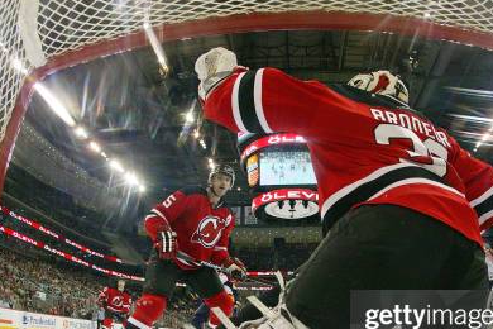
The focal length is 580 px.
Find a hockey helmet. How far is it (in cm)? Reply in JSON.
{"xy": [382, 85], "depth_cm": 257.1}
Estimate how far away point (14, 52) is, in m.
2.52
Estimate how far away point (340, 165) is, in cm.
229.0
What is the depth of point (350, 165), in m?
2.27
